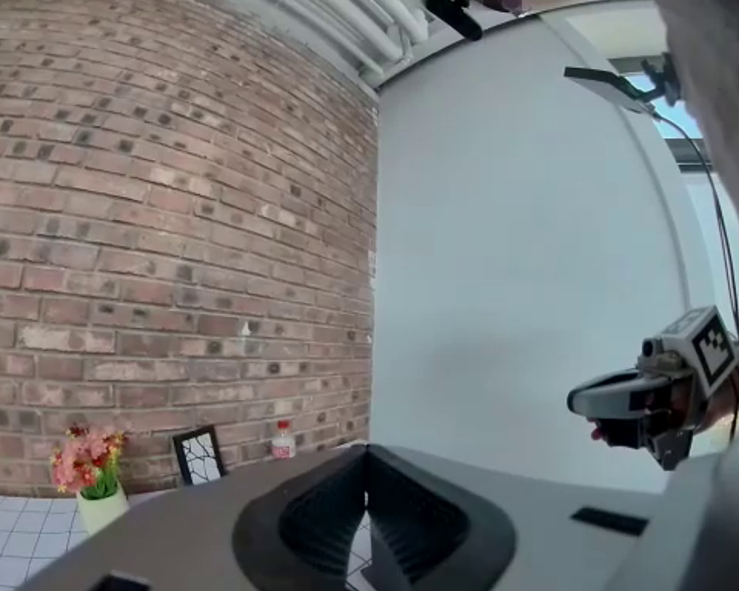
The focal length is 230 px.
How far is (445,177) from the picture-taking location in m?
0.902

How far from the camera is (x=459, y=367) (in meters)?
0.723

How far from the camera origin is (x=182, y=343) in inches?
17.69

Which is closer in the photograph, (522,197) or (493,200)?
(522,197)

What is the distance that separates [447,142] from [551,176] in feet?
1.538

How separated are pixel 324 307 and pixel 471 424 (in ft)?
2.082

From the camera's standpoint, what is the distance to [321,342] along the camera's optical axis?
30.07 inches

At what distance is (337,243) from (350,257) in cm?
7.7

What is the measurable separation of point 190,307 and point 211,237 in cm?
18.9

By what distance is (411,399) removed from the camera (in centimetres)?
80.4

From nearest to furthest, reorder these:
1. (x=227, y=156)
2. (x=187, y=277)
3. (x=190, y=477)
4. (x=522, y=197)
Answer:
(x=190, y=477) < (x=187, y=277) < (x=227, y=156) < (x=522, y=197)

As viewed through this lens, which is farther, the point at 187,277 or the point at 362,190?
the point at 362,190

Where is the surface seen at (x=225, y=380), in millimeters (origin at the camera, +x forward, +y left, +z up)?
(511, 371, -211)

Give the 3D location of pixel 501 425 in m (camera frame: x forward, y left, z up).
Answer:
(0.593, -0.411, -0.388)

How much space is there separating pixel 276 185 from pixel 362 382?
30.97 inches

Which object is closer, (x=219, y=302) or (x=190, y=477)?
(x=190, y=477)

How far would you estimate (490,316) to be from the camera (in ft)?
2.292

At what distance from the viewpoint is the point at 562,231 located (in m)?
0.600

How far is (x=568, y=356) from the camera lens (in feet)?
1.727

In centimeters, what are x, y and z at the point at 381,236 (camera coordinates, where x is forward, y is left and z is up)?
(105.8, -5.3, 27.0)

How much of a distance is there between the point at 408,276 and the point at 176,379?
829mm

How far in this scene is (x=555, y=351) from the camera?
55.4cm

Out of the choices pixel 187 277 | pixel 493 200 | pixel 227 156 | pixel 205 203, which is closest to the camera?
pixel 187 277
